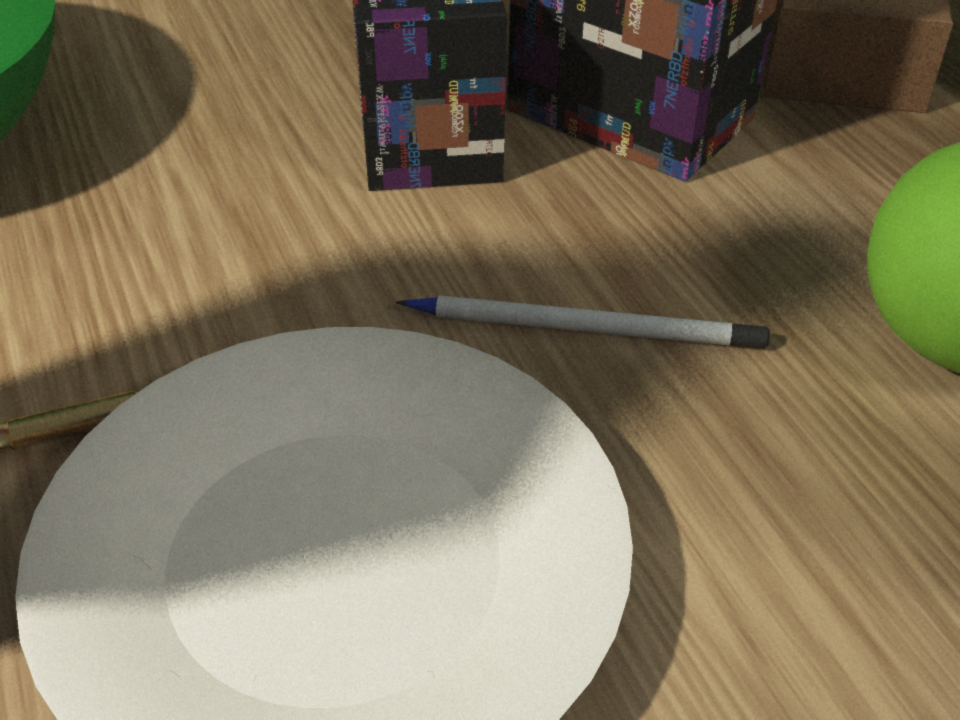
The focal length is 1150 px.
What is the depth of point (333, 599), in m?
0.34
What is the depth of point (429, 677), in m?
0.32
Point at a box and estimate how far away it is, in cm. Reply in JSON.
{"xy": [432, 91], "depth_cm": 45.7}
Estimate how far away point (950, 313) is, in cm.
37.0
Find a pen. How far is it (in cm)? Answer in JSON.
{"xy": [593, 321], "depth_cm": 41.9}
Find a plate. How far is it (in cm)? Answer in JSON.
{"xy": [327, 542], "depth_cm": 35.0}
